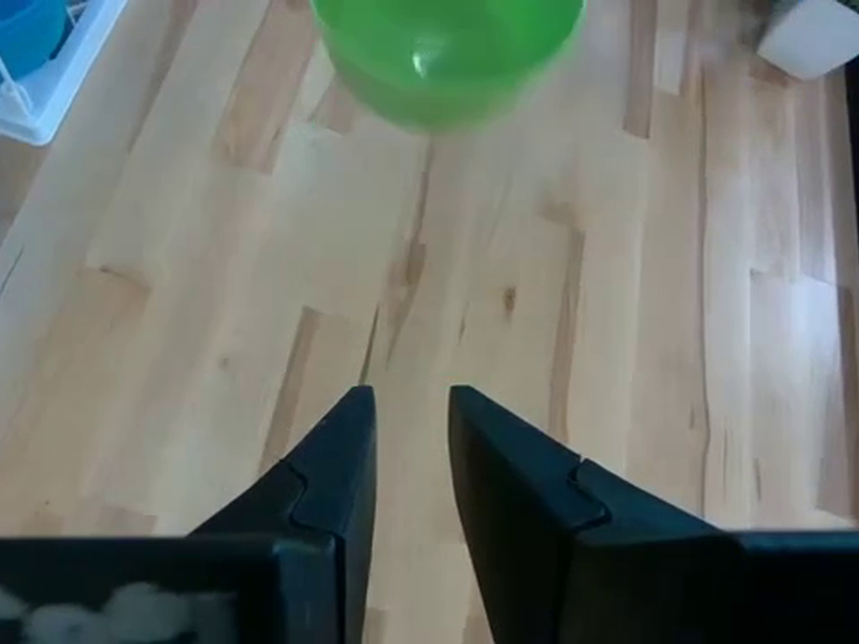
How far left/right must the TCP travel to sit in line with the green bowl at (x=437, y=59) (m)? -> right 0.021
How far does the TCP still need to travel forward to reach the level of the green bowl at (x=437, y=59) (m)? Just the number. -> 0.207
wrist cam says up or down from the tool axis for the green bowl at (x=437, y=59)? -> up
